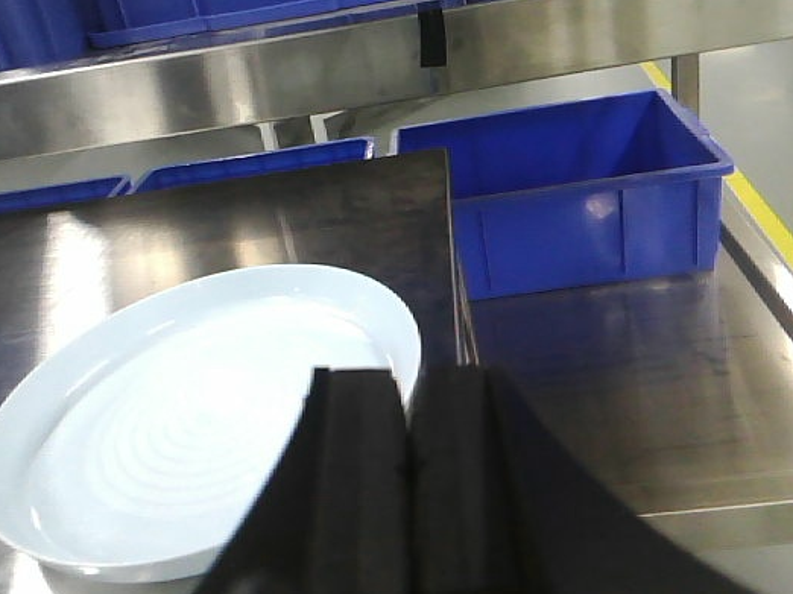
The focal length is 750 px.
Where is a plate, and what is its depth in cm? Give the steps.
Position in the image: (126, 458)
Opposite edges: (22, 550), (356, 273)
Size in the image = √((356 − 22)² + (550 − 273)²) = 434 px
Physical size ≈ 18.1 cm
Depth = focal length × physical size / size in the image = 750 × 18.1 / 434 = 31.3 cm
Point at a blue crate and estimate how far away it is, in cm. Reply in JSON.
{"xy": [596, 192], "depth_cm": 105.0}
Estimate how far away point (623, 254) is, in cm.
111.1
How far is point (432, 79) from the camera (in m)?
0.541
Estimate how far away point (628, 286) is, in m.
1.125
